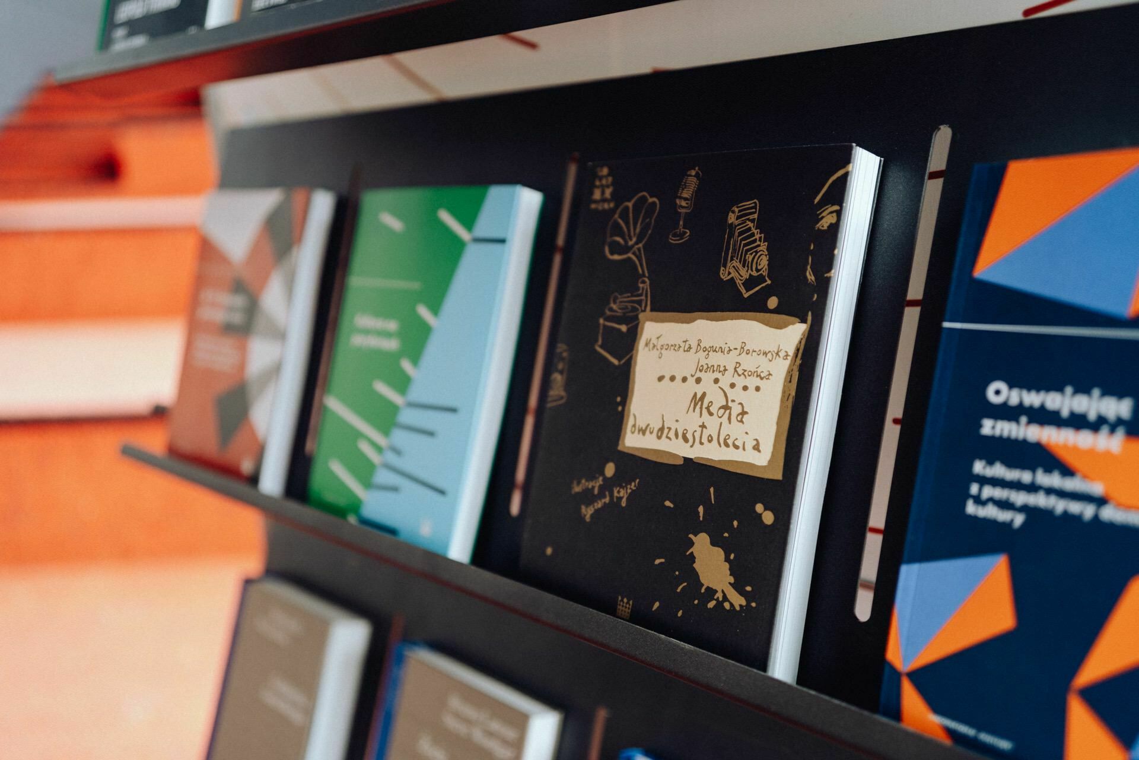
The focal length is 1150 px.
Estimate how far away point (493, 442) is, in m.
0.680
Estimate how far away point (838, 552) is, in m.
0.547
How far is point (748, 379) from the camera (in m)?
0.541
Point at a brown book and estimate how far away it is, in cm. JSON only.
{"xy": [250, 329], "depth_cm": 81.8}
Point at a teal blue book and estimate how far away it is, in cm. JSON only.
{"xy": [424, 359], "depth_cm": 69.7}
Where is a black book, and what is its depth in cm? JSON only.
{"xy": [699, 391], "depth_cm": 56.1}
